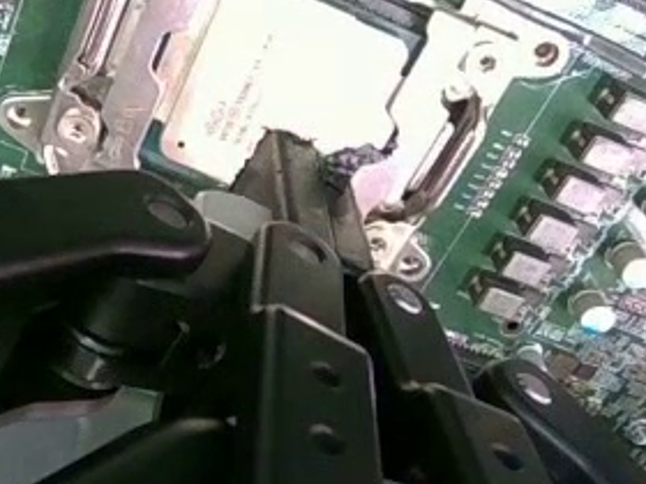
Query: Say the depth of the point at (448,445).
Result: 3.7 inches.
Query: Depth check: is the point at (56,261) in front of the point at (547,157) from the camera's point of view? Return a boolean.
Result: True
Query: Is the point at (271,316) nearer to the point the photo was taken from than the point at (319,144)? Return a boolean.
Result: True
